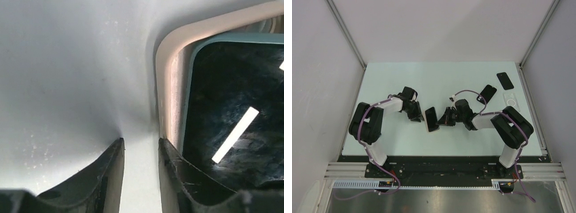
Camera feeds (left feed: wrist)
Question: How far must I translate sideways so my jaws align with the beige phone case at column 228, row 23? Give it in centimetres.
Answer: Right 4 cm

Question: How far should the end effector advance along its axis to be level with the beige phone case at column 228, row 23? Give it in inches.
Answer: Approximately 1 in

